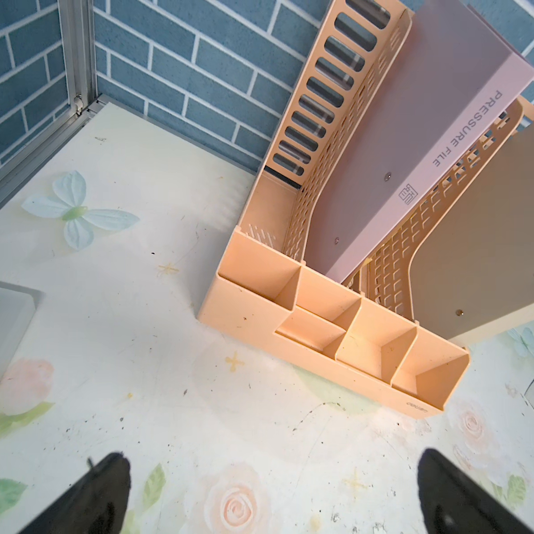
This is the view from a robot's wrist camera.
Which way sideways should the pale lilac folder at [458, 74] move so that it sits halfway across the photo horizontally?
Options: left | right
left
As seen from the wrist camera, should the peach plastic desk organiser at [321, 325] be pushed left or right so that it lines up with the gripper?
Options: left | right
left
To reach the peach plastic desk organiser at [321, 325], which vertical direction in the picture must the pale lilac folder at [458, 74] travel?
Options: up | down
down
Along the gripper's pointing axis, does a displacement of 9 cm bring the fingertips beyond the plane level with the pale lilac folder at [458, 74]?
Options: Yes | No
No
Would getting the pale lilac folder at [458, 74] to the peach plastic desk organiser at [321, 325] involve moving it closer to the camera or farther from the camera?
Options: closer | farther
farther
